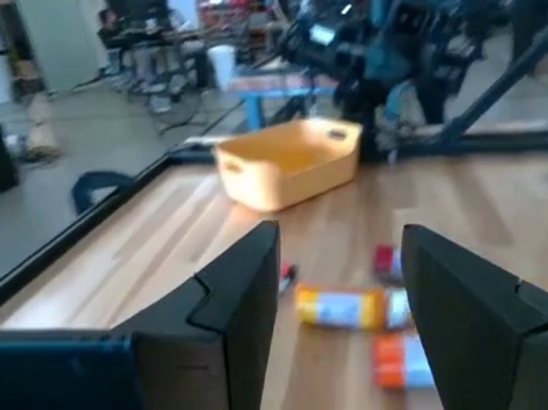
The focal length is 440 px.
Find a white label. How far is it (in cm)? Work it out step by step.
Position in the image: (340, 306)
Edge pixels: (318, 310), (362, 310)
Apparent size = 362 - 318 = 44 px
Physical size ≈ 3.6 cm
Distance from the camera = focal length × physical size / apparent size = 440 × 3.6 / 44 = 36.0 cm
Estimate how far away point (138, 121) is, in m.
4.579
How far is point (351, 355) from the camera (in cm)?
35.0
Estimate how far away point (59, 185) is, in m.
3.231
